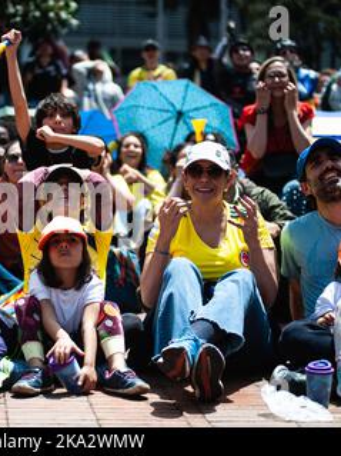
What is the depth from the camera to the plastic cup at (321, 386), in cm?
521.1
